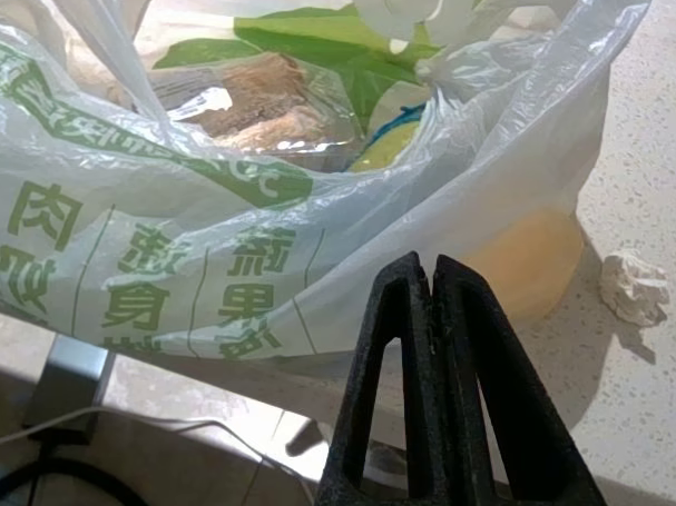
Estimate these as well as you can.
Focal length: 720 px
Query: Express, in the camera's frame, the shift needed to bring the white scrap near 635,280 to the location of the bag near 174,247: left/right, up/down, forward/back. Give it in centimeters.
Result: 24.2 to the left, 1.1 up, 10.8 back
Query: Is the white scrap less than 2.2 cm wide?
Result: no
